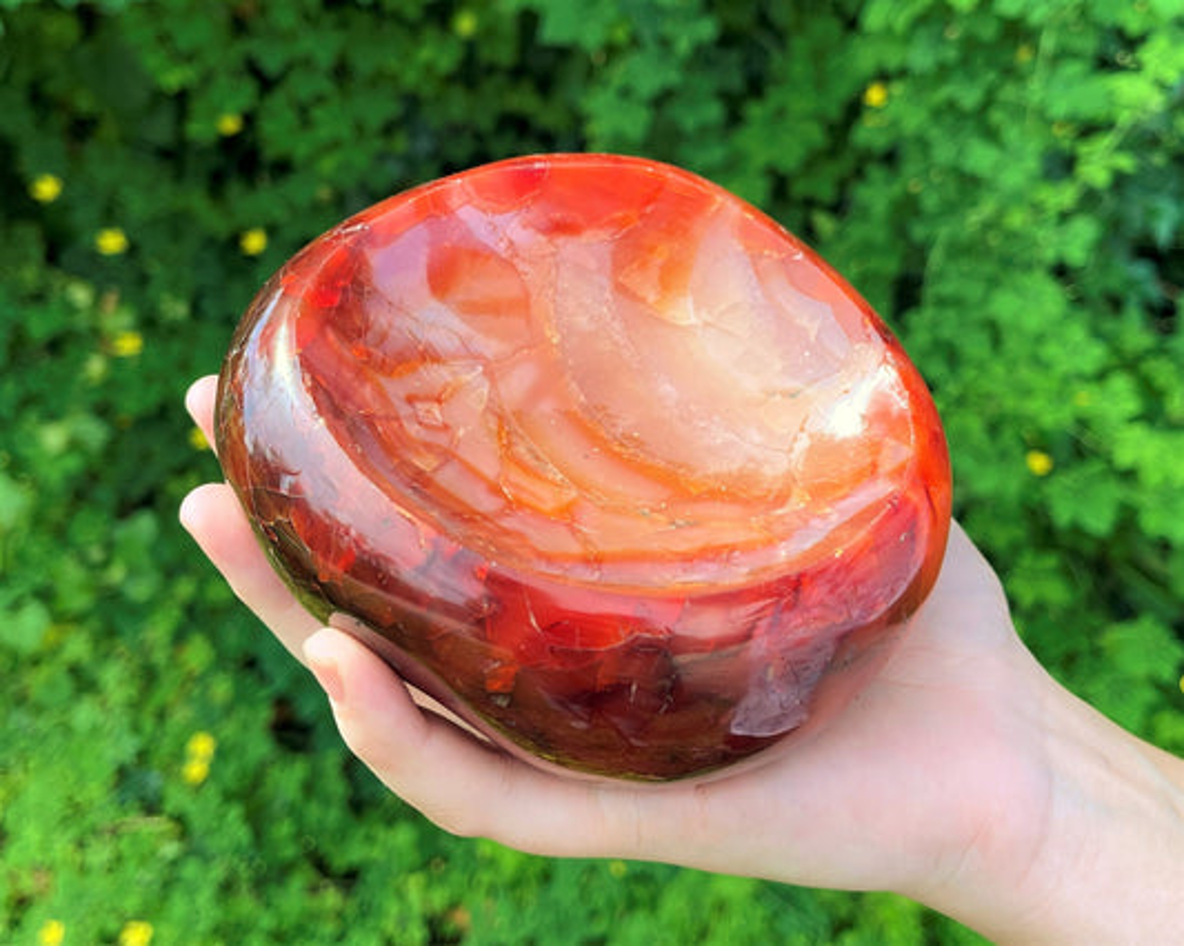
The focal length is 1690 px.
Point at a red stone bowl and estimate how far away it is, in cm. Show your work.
Position in the image: (589, 463)
Opposite edges: (243, 323), (922, 589)
Apparent span = √((922 - 243)² + (589 - 323)²) = 729 px
Physical span ≈ 13.5 cm
Distance = focal length · physical span / apparent span = 1690 · 13.5 / 729 = 31.3 cm
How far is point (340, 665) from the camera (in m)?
0.29
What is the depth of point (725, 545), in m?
0.30
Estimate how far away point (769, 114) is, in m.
0.49
